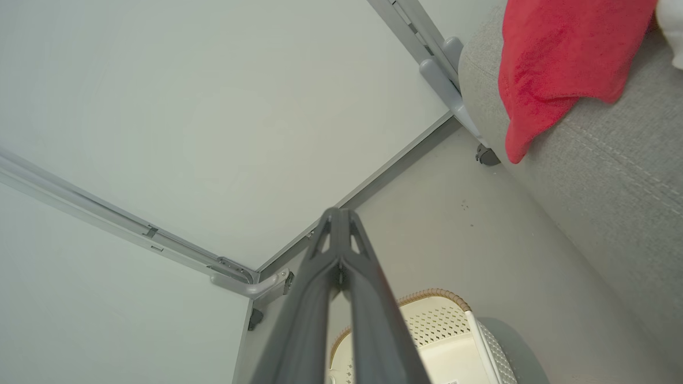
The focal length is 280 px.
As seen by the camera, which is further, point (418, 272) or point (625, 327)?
point (418, 272)

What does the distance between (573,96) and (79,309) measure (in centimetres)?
101.1

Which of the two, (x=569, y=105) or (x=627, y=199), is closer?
(x=627, y=199)

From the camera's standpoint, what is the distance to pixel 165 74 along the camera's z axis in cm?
67.3

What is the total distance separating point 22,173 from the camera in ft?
2.425

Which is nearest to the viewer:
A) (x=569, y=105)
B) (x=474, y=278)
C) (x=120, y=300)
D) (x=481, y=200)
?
(x=569, y=105)

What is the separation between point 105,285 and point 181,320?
23.1 cm

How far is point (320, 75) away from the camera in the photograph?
707mm

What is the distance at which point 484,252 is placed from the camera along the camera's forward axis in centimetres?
58.2

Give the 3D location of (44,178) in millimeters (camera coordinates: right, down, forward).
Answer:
(-900, -41, 786)

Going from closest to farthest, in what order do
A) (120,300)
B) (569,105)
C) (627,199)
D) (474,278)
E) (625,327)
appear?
(627,199)
(569,105)
(625,327)
(474,278)
(120,300)

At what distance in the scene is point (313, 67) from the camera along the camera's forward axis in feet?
2.281

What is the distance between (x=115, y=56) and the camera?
2.086 ft

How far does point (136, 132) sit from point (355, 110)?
61.3cm

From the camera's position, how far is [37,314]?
59.1cm

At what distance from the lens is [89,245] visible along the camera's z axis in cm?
74.6

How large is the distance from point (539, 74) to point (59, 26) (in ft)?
3.019

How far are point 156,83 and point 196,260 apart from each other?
59.5 cm

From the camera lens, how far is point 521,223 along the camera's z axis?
1.837 feet

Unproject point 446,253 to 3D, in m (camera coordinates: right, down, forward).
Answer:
(0.237, 0.140, 0.642)

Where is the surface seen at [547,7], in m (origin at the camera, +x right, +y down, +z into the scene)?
(0.157, -0.141, 0.213)

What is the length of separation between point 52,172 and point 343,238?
1140 mm

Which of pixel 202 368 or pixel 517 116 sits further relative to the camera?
pixel 202 368
